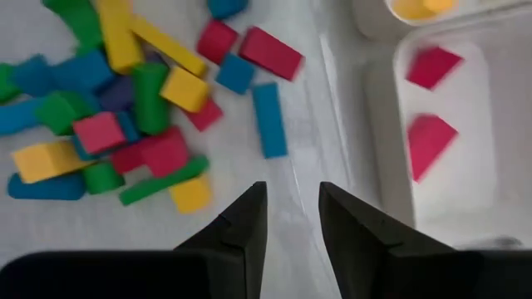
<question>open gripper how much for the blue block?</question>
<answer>2.4 centimetres</answer>
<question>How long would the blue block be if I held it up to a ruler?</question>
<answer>7.4 centimetres</answer>
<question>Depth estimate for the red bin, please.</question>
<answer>29.0 centimetres</answer>
